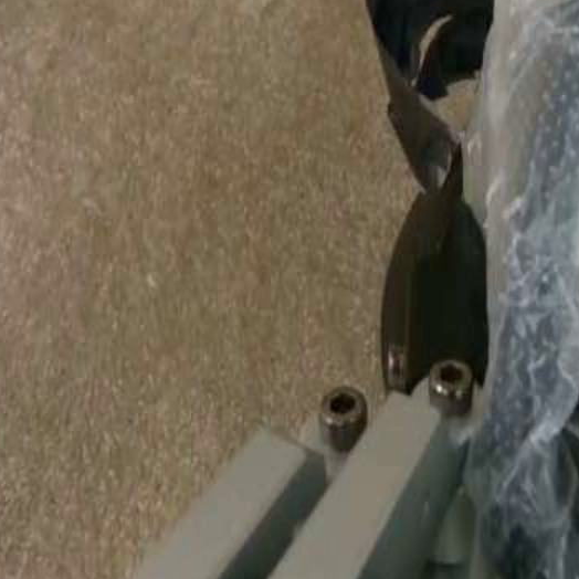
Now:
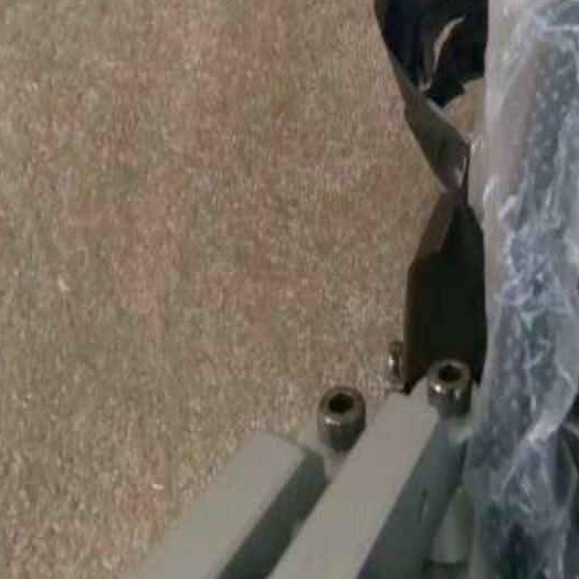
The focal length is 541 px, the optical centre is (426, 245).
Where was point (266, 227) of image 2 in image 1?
[336, 238]
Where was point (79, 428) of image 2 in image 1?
[163, 415]
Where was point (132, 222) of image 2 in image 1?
[214, 227]
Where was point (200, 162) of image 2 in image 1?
[277, 175]
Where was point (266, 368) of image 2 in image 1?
[335, 370]
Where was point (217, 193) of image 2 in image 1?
[292, 205]
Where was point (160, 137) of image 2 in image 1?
[241, 151]
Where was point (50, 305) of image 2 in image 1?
[139, 299]
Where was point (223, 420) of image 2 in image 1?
[295, 415]
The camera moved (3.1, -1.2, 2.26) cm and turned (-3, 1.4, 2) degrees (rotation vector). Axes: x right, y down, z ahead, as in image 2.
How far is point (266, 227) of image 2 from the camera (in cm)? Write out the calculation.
Match in image 1: (336, 238)
Lens distortion: small
Corrected for the turn = (336, 238) rotated by (3, -1.4, -2) degrees = (321, 213)
Disparity in x = 321 - 266 = 55 px
Pixels from centre = 321 - 426 = -105 px
Depth = (focal length · move right - pixels from centre · move ahead) / disparity = (541 · 3.1 - (-105) · 2.26) / 55 = (1677.1 - (-237.3)) / 55 = 1914.4 / 55 = 34.8 cm
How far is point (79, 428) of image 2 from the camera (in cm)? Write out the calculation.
Match in image 1: (163, 415)
Lens distortion: small, but non-square pixels can throw off triangulation
Estimated depth ≈ 29.9 cm
